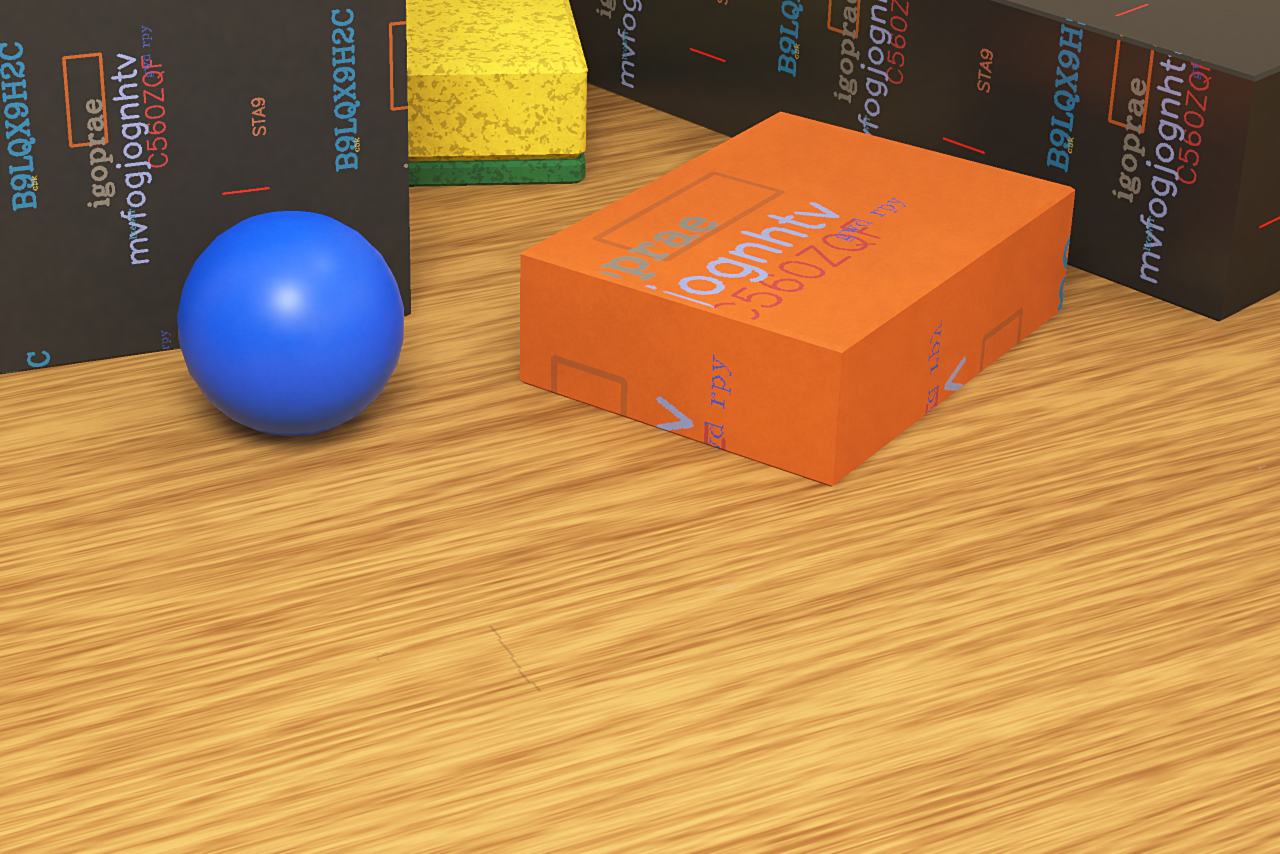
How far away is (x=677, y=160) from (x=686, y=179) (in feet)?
0.291

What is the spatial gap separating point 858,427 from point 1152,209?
0.109 meters

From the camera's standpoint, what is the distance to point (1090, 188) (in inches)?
22.53

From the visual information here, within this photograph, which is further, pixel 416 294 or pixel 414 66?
pixel 414 66

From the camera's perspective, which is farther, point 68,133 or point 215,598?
point 68,133

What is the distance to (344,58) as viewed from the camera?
52.0cm

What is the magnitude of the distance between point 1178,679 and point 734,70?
0.819 feet

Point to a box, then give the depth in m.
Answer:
(795, 292), 0.497 m

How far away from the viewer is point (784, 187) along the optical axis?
54.4cm

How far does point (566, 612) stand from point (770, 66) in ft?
0.723

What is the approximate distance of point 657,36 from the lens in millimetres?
654

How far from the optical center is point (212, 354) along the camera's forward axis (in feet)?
1.581

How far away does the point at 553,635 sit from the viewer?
442 mm

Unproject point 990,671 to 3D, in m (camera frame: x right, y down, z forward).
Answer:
(0.058, 0.041, 0.436)

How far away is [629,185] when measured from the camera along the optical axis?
619mm

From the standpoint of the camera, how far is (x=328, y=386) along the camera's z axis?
48.3 cm

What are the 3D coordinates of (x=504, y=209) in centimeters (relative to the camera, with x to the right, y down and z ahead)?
(-3.1, -5.0, 60.4)

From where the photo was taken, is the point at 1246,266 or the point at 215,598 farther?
the point at 1246,266
